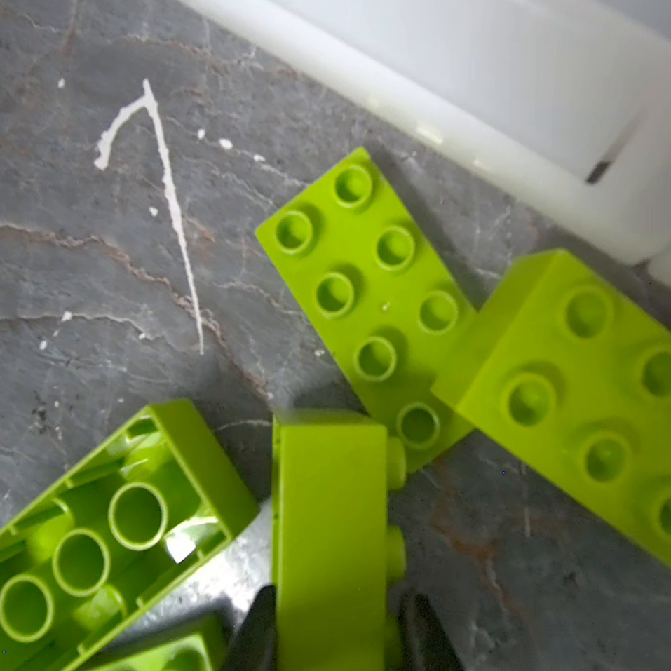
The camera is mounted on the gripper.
Prompt: Poking the green brick seen at (570, 376) so it drifts away from the studs-up brick seen at (360, 265): left or right side, as the camera sees it?
Response: Left.

Prompt: To bring the green brick seen at (570, 376) into the middle of the view after focusing on the studs-up brick seen at (360, 265), should I tell the operator to pan left or right?
Response: Right.

Prompt: If you slide a card upward over the picture from the bottom, which of the studs-up brick seen at (360, 265) or the green brick seen at (570, 376) disappears later?
Response: The studs-up brick.

